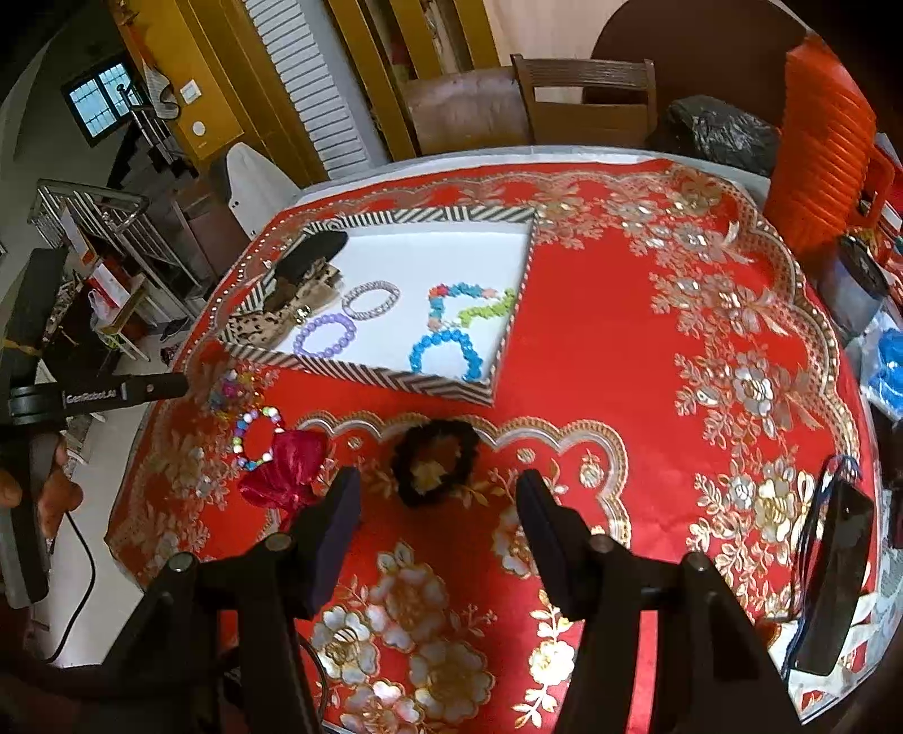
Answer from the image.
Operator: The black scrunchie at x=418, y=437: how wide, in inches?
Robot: 2.5 in
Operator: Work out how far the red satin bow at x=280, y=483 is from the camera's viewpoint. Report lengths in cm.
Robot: 24.8 cm
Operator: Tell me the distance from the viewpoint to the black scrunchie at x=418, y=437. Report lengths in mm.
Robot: 261 mm
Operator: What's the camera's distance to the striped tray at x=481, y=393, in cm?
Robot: 24.6 cm
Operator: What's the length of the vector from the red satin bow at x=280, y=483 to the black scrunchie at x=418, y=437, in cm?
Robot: 11.7 cm
